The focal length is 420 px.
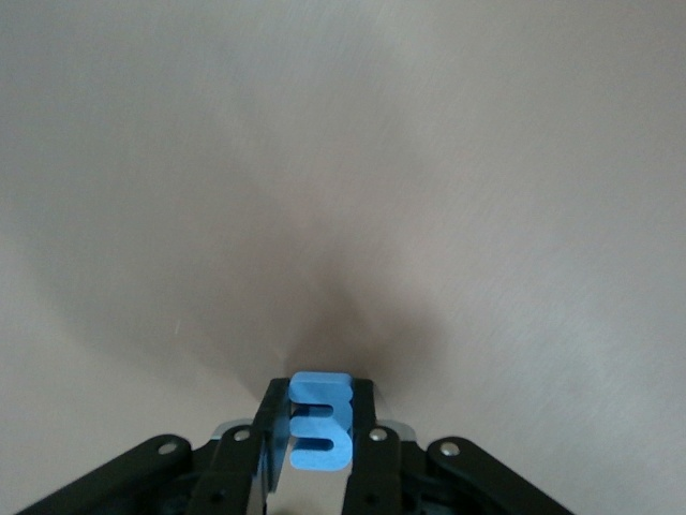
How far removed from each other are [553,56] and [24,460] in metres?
0.256

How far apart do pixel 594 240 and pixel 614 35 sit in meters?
0.064

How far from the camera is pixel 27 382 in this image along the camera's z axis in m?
0.169

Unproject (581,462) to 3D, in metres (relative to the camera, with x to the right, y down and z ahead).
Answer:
(0.088, 0.075, 0.155)

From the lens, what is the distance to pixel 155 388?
16.4 cm

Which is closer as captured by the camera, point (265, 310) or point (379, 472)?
point (379, 472)

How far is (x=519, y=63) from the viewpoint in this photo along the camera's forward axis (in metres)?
0.133

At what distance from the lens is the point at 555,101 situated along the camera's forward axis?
13.4cm

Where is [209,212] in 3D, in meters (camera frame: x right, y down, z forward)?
(-0.049, -0.018, 0.150)

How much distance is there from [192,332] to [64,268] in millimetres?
55

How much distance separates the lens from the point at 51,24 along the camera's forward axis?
0.469 ft

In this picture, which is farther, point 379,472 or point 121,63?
point 121,63

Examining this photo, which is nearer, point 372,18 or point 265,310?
point 372,18

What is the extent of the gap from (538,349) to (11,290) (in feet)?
0.664

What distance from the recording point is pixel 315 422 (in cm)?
14.6

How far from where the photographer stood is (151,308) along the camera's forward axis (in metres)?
0.158

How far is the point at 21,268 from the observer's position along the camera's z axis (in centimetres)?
16.0

